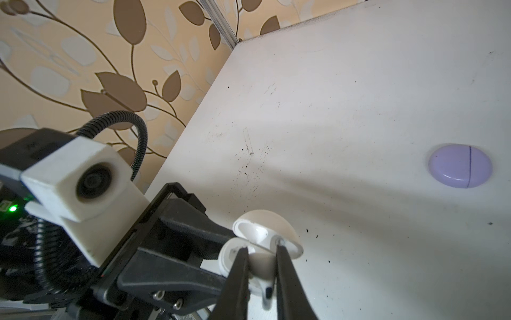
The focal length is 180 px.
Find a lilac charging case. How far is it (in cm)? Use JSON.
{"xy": [460, 164], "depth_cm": 19.9}
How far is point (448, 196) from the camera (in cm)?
20.8
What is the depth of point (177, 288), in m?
0.113
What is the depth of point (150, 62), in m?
0.580
